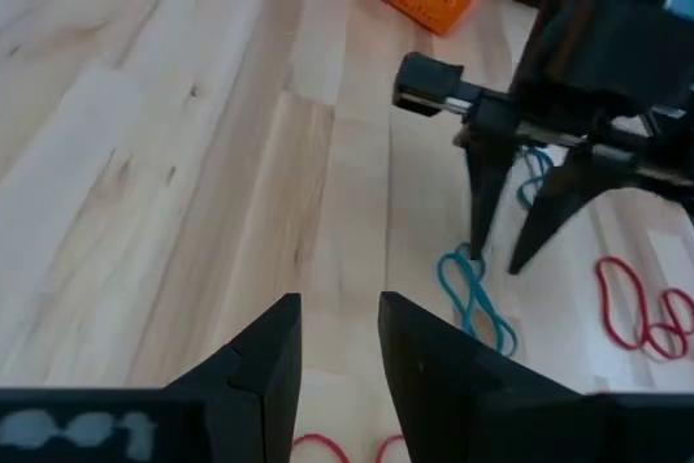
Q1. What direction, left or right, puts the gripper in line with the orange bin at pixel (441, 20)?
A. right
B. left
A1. A

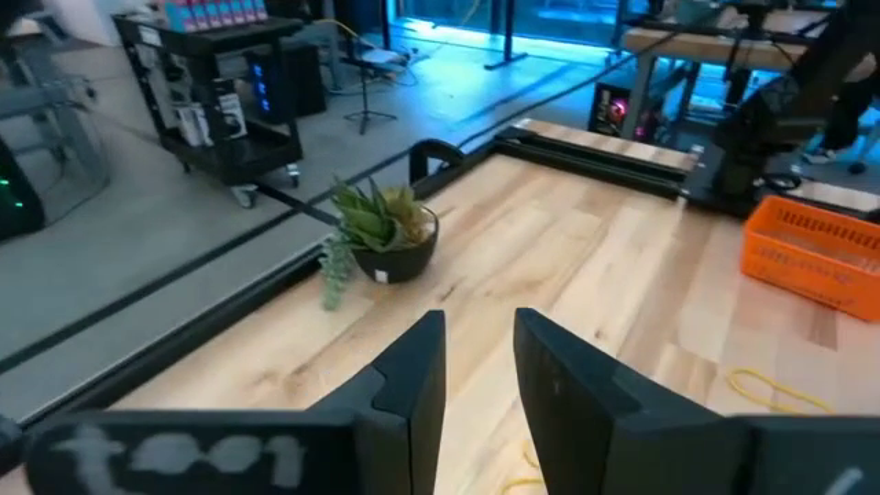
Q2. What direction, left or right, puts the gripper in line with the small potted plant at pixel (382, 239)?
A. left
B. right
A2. A

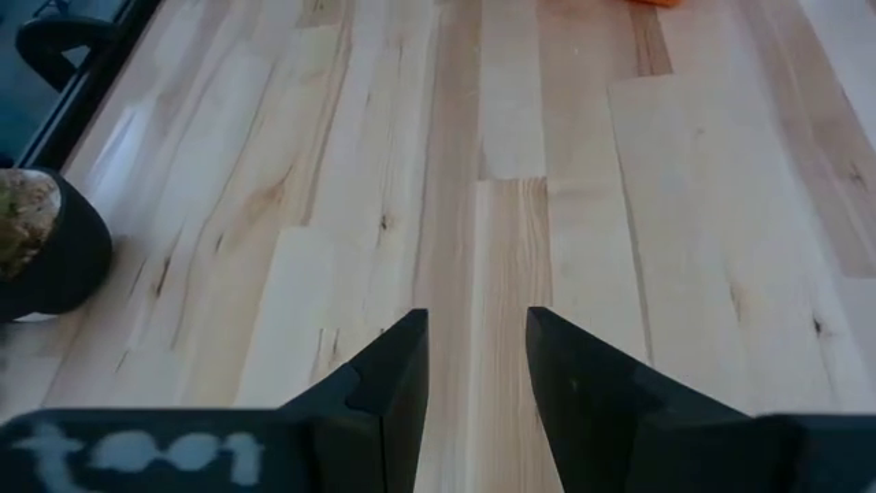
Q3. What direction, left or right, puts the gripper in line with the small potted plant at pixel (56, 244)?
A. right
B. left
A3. B

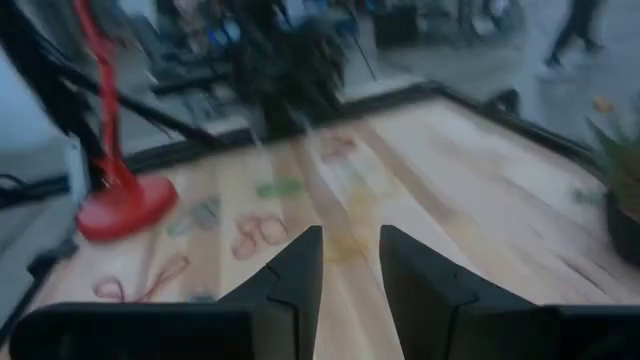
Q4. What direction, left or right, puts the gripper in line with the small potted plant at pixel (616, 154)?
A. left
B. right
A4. B

